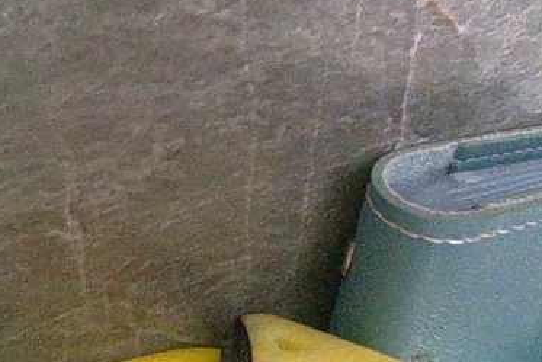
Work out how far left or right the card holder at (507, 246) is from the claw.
right: 0.039 m

